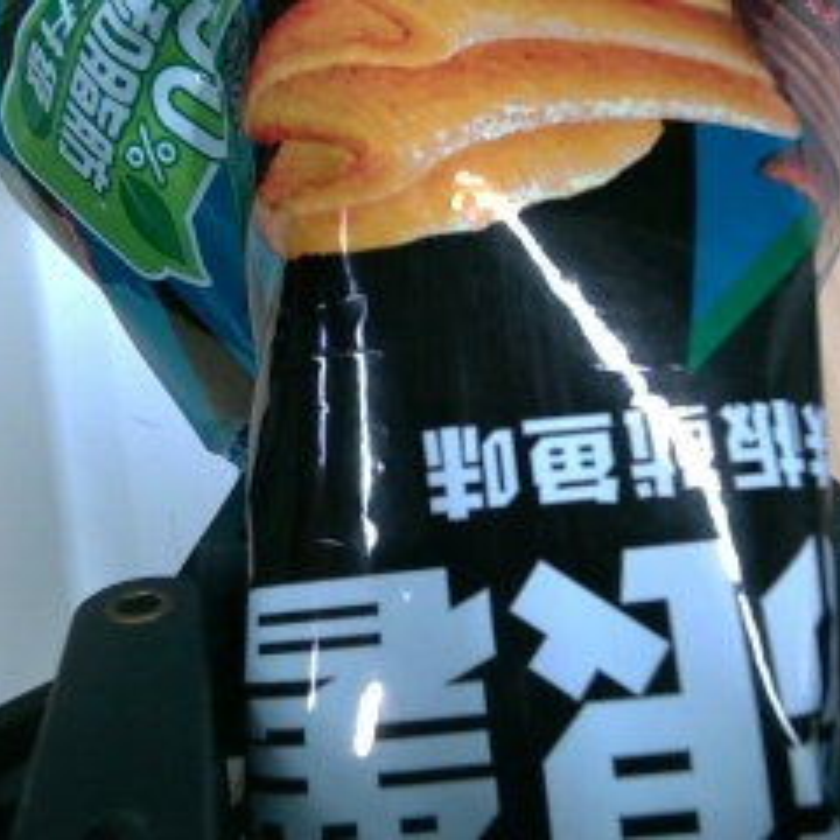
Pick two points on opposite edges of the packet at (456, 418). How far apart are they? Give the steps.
Actual size ≈ 5.0 cm
Endpoints: (257, 418), (824, 418)
Apparent size = 824 − 257 = 567 px
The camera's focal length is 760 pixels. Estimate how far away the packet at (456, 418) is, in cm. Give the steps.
Distance = focal length × actual size / apparent size = 760 × 5.0 / 567 = 6.7 cm
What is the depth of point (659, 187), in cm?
6.5
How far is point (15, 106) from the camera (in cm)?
8.8
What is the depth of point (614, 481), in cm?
6.3
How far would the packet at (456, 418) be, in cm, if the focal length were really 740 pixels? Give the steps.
Distance = focal length × actual size / apparent size = 740 × 5.0 / 567 = 6.5 cm
